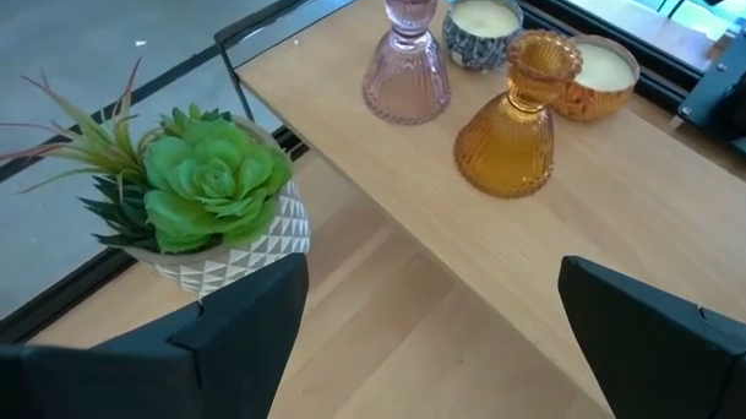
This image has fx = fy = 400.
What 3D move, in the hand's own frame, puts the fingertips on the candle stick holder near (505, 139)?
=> 6 centimeters right; 1 centimeter up; 15 centimeters forward
